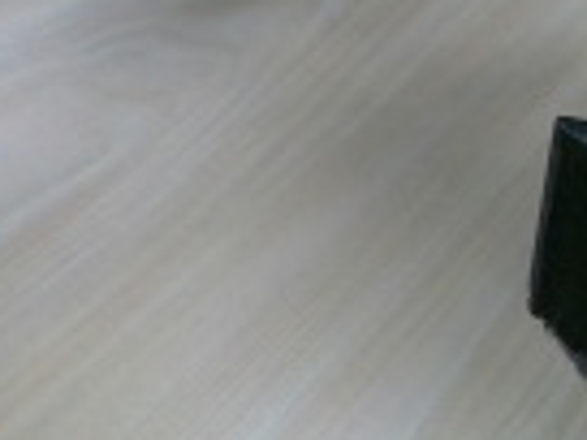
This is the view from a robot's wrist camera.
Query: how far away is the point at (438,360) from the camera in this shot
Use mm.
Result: About 313 millimetres.
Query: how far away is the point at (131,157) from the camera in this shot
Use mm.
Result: About 281 millimetres.
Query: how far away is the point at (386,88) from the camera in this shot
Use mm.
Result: About 358 millimetres.
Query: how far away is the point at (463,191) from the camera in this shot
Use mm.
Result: About 355 millimetres.
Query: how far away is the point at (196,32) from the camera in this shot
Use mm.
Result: About 318 millimetres.
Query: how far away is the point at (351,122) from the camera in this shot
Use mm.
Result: About 339 millimetres.
